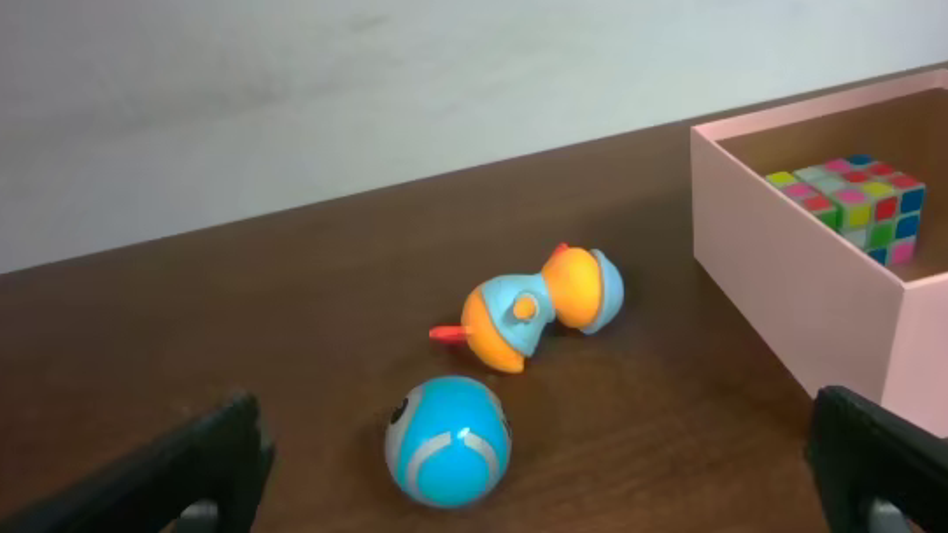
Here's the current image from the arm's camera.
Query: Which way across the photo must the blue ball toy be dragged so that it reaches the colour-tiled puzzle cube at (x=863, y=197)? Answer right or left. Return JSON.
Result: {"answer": "right"}
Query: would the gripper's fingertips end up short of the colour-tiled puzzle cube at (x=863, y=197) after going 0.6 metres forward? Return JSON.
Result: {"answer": false}
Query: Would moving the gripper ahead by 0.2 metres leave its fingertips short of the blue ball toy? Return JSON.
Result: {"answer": false}
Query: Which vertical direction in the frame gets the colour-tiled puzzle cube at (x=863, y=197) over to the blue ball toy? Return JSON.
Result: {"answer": "down"}
